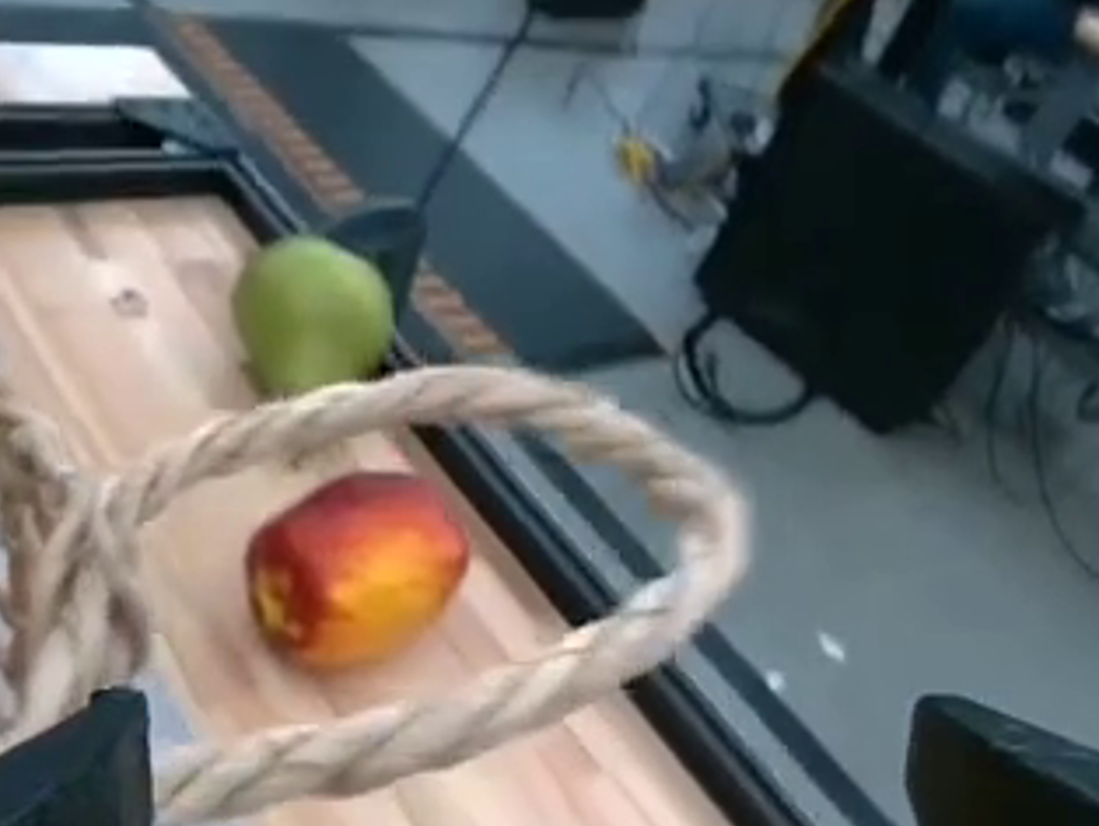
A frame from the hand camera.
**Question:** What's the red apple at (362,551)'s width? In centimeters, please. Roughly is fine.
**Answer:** 9 centimeters

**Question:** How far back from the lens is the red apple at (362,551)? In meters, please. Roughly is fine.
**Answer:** 0.43 meters

